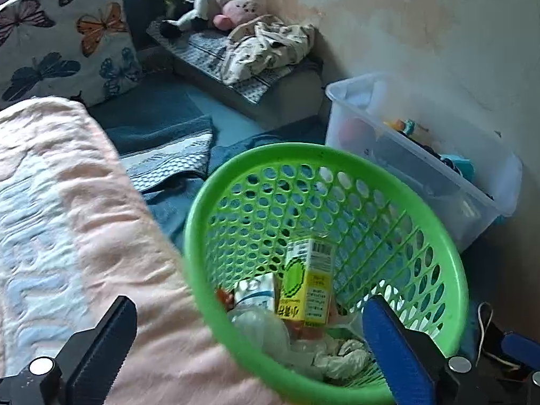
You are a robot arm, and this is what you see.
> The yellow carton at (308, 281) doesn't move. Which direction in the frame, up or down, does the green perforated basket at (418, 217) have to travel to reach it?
Down.
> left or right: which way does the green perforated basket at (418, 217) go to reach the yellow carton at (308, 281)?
Left.
